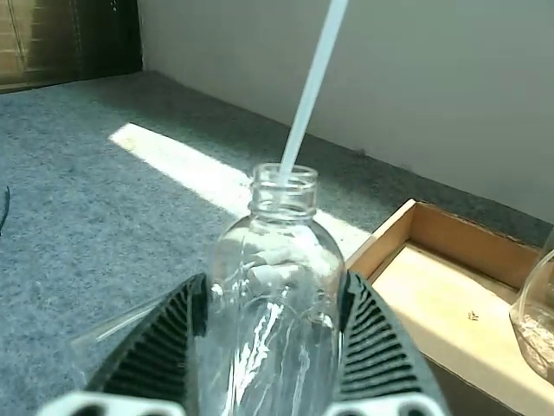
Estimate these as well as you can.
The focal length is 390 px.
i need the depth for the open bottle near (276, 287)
11.3 cm

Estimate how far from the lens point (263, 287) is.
11.3 cm

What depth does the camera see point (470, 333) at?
27.4 cm

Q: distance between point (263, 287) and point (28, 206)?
32.3 cm

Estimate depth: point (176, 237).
33.1 cm

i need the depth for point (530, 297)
27.8 cm

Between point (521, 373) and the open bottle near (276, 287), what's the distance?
22.1 cm

